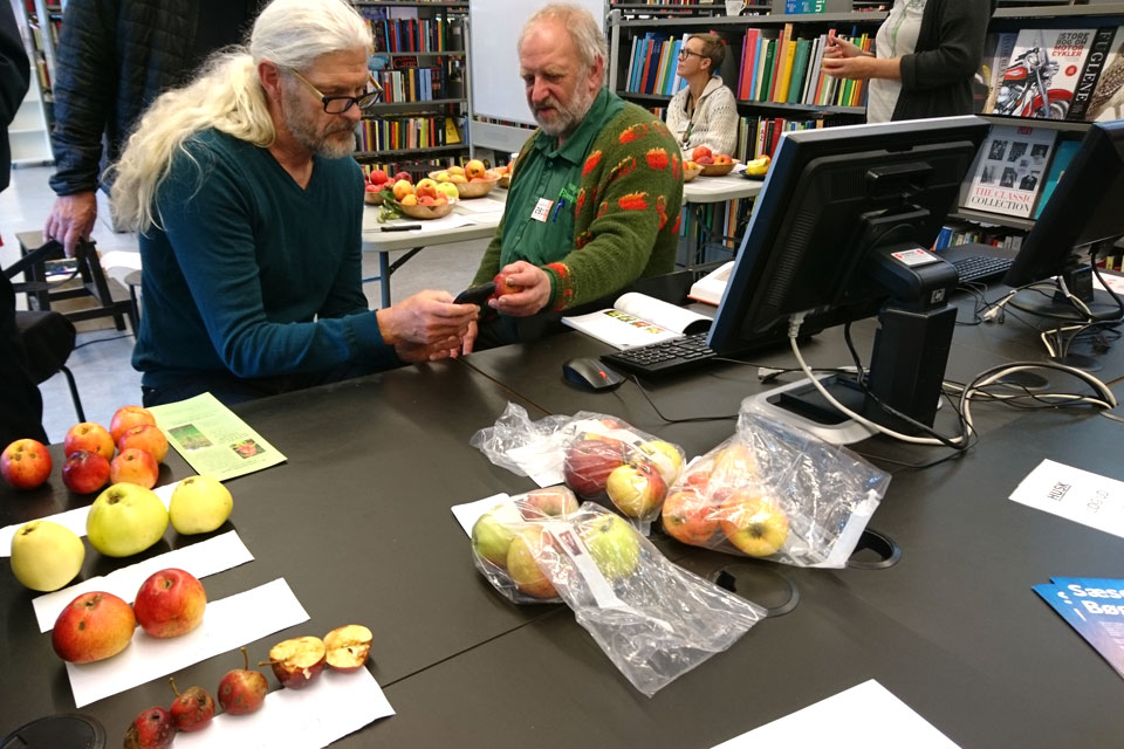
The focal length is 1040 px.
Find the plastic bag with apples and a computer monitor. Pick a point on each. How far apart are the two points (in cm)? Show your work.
Plastic bag with apples: at (608, 585), depth: about 105.1 cm
Computer monitor: at (857, 251), depth: about 135.1 cm
Difference in the image plane: about 50.3 cm
Depth difference = 135.1 - 105.1 = 30.0 cm
Straight-line distance = sqrt(difference in the image plane^2 + depth difference^2) = sqrt(50.3^2 + 30.0^2) = 58.6 cm
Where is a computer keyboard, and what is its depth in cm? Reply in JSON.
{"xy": [663, 356], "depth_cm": 161.0}
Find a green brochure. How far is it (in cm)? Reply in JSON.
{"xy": [214, 438], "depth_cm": 135.3}
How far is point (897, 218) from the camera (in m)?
1.348
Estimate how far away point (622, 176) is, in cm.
199.7
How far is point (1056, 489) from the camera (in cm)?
127.6
